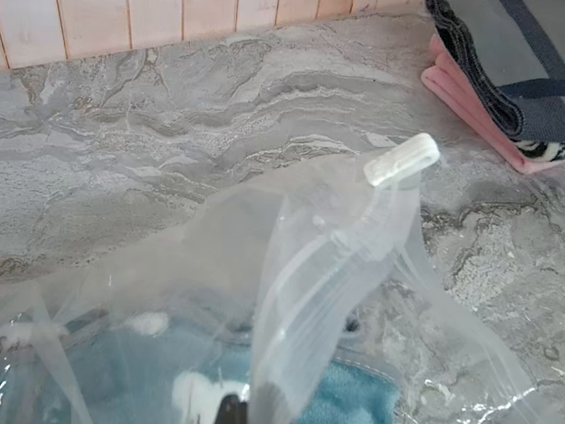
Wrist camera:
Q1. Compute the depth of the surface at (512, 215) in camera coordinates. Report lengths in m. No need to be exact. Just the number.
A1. 0.46

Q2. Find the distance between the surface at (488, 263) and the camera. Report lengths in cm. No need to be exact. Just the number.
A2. 42

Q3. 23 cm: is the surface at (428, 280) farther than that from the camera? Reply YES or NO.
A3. YES

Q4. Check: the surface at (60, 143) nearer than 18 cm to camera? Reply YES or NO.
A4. NO

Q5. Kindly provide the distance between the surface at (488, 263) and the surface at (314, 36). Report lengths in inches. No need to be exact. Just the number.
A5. 13

